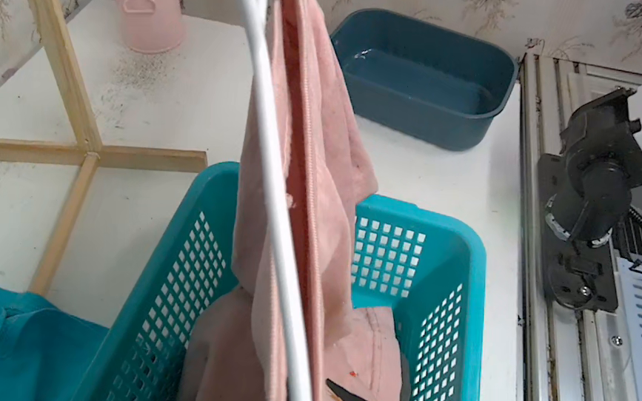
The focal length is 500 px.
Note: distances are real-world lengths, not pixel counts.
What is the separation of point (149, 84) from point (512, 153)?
19.84 inches

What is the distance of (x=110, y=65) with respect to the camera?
0.716 meters

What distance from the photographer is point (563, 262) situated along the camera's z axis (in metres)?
0.535

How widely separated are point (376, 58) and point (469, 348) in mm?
488

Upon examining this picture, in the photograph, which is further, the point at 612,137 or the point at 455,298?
the point at 612,137

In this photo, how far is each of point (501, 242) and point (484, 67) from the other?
0.256 metres

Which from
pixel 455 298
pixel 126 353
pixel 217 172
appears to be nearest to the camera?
pixel 126 353

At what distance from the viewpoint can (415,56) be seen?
29.29 inches

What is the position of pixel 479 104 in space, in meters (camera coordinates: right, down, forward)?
(0.221, -0.128, 0.704)

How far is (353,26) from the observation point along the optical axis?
721 millimetres

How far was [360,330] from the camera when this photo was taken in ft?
1.324

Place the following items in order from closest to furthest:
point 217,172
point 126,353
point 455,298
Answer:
point 126,353, point 455,298, point 217,172

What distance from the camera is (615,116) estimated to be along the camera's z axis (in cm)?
46.5

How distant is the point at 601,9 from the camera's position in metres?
0.723

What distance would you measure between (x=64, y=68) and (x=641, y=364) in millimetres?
627

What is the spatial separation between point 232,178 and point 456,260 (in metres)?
0.213

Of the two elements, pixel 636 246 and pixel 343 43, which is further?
pixel 343 43

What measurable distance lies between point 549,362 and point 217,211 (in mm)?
343

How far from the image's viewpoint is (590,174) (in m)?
0.478

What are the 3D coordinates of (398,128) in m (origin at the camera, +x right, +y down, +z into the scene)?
(0.102, -0.092, 0.665)

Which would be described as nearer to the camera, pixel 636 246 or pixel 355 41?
pixel 636 246

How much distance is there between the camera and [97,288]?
0.496 m

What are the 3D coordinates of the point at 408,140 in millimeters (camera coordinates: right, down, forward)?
(114, -77, 663)
